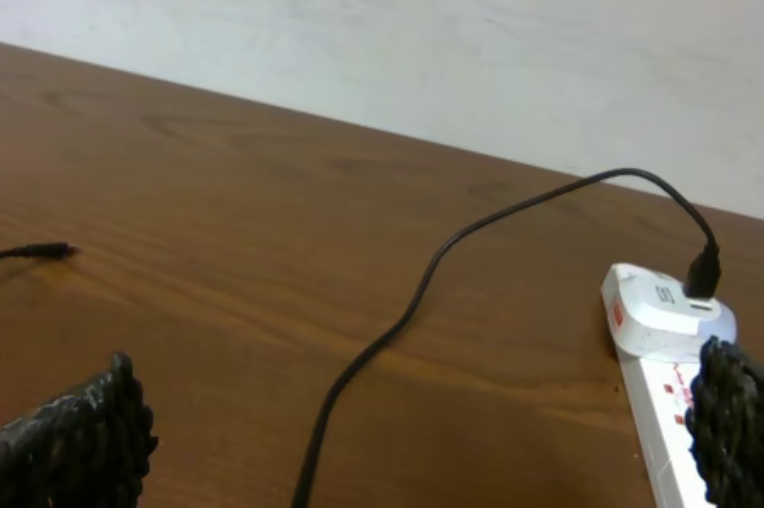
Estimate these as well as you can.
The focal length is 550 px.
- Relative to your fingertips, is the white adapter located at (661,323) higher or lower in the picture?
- Higher.
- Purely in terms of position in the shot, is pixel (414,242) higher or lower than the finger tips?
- Higher.
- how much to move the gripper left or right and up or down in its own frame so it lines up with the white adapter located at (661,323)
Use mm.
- Right 145 millimeters; down 120 millimeters.
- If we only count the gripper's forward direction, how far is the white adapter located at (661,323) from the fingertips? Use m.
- Roughly 0.192 meters.
